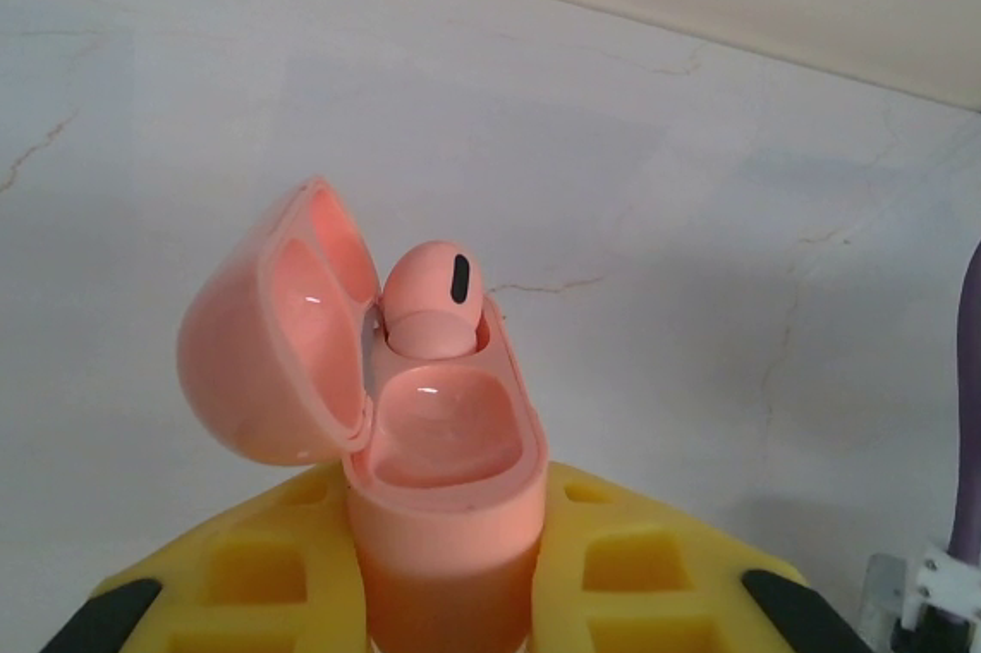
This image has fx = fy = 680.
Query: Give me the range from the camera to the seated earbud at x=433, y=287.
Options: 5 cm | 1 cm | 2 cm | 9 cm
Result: 9 cm
